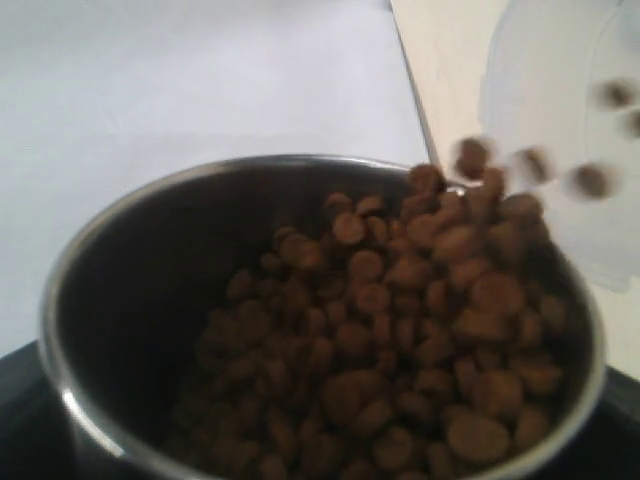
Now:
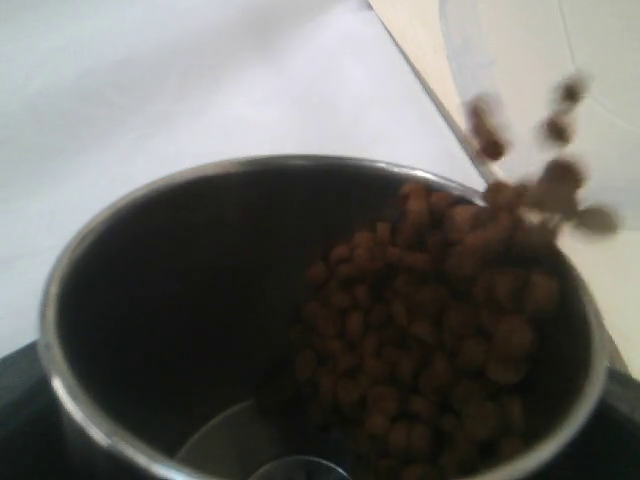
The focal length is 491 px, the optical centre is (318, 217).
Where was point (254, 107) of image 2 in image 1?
[251, 63]
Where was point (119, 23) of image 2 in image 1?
out of view
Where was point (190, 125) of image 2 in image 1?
[182, 58]
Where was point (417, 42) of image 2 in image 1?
[424, 56]
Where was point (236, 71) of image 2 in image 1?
[244, 21]
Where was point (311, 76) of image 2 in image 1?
[315, 52]
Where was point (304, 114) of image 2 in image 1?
[297, 87]
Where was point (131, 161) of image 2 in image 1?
[110, 72]
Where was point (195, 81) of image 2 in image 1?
[200, 15]
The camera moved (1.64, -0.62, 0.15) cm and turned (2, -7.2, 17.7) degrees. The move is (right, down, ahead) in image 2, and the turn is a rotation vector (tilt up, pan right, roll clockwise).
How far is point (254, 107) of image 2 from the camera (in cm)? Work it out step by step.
Match in image 1: (251, 63)
Lens distortion: small
Corrected for the turn = (251, 63) rotated by (-2, 7.2, -17.7) degrees = (273, 101)
Parallax in x = 273 - 254 = 19 px
Pixels from centre = 273 - 318 = -45 px
Depth = (focal length * move right - pixels from centre * move ahead) / parallax = (491 * 1.64 - (-45) * 0.15) / 19 = (805.24 - (-6.75)) / 19 = 811.99 / 19 = 42.7 cm
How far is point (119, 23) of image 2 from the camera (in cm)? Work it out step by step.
Match in image 1: out of view, so can't triangulate
Estimated depth ~ 43.8 cm
